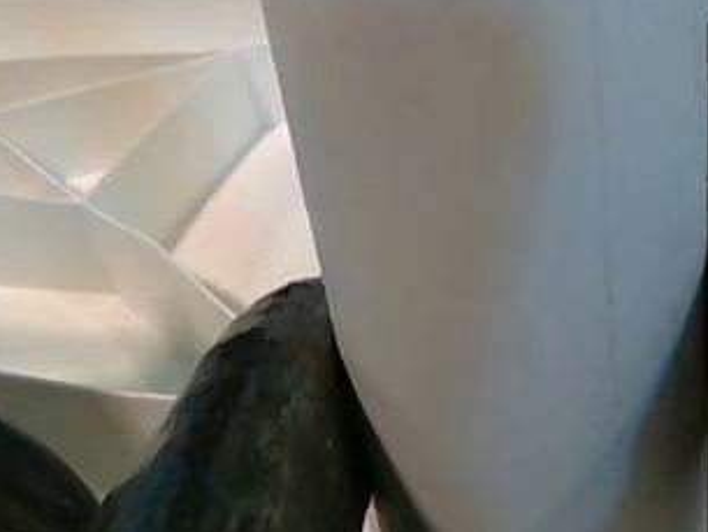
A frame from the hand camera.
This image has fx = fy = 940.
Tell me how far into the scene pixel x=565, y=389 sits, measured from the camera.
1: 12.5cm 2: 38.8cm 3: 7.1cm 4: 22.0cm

3: 7.1cm

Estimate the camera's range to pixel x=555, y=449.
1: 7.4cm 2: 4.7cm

1: 7.4cm

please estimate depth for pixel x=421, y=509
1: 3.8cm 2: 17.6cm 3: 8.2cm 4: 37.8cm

3: 8.2cm

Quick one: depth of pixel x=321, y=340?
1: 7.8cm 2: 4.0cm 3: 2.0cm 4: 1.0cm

1: 7.8cm

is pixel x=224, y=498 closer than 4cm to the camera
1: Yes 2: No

2: No

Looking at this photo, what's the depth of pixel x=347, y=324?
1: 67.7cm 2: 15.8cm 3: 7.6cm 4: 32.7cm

3: 7.6cm

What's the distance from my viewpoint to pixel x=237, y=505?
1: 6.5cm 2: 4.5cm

1: 6.5cm

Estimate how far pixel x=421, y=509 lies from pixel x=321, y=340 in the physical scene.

1.7cm

